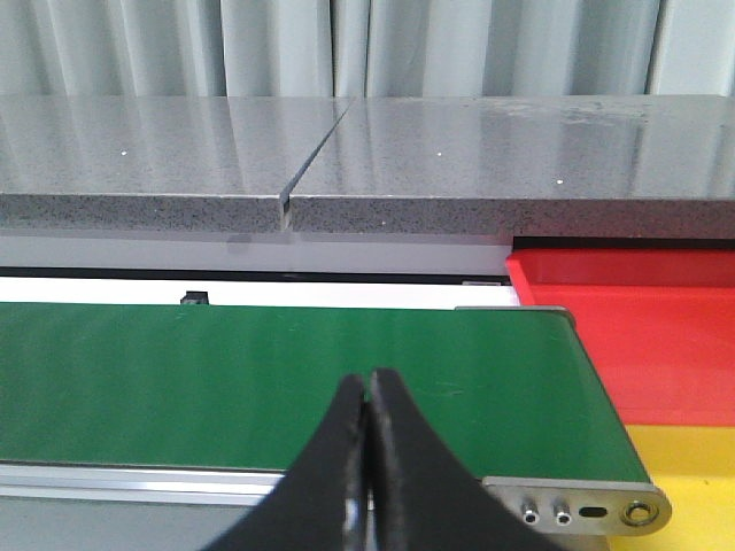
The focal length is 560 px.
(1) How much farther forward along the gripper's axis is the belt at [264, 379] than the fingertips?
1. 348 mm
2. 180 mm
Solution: 2. 180 mm
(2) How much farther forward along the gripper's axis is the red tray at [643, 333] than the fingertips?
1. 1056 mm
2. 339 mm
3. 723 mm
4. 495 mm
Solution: 2. 339 mm
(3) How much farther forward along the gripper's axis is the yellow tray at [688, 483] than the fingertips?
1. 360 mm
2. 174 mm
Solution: 2. 174 mm
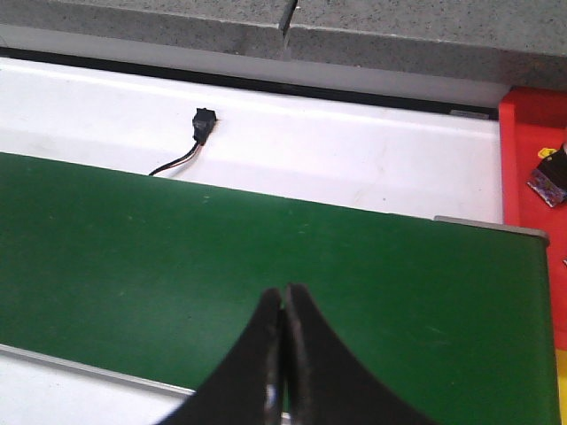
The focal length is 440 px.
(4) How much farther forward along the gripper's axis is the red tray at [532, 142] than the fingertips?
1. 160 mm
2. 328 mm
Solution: 2. 328 mm
